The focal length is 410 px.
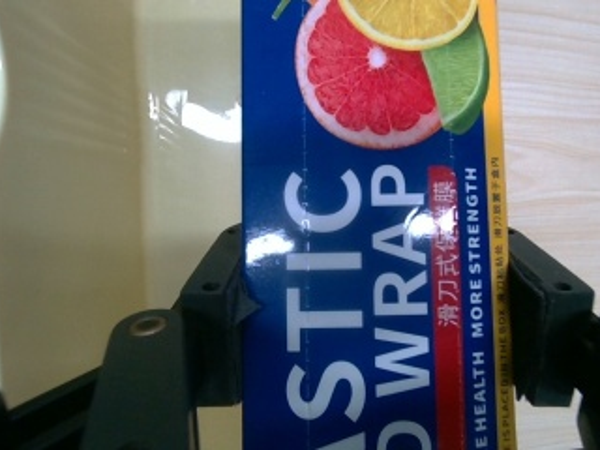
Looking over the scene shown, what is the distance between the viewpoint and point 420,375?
0.077 m

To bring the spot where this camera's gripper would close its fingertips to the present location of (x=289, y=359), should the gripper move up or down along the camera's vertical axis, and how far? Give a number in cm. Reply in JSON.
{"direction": "down", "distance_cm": 1.8}

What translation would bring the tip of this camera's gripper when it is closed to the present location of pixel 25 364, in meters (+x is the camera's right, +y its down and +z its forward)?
(-0.117, 0.043, 0.041)

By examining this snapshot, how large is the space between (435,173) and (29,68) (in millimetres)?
162

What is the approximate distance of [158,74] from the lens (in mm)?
281

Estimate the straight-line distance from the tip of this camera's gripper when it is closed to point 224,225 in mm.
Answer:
197

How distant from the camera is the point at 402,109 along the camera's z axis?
8.2 centimetres

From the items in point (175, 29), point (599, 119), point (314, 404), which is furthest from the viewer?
point (599, 119)

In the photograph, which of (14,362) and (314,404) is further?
(14,362)

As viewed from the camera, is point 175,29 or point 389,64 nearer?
point 389,64

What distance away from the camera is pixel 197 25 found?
0.282 metres

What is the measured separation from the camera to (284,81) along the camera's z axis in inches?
3.30

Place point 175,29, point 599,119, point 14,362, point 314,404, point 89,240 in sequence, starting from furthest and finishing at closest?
point 599,119 > point 175,29 > point 89,240 > point 14,362 > point 314,404

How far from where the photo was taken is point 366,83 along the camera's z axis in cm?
8.3

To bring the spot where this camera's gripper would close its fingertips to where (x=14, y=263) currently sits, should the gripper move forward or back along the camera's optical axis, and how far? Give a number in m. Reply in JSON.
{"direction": "forward", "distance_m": 0.037}

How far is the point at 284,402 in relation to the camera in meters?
0.078

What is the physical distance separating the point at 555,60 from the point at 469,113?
1.001ft

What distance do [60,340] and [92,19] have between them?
161 mm

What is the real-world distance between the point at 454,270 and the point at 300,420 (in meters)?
0.042

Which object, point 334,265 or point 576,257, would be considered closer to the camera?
point 334,265

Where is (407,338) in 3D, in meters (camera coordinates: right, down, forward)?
(0.021, 0.022, 0.078)

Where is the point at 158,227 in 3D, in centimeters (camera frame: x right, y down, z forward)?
(-9.8, 0.2, 28.9)

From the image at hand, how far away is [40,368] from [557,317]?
0.178 meters

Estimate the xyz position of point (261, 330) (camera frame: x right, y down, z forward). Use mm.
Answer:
(-7, 21, 80)

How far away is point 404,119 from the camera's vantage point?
0.269 feet

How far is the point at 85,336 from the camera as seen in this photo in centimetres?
20.0

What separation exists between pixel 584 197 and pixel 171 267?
335 millimetres
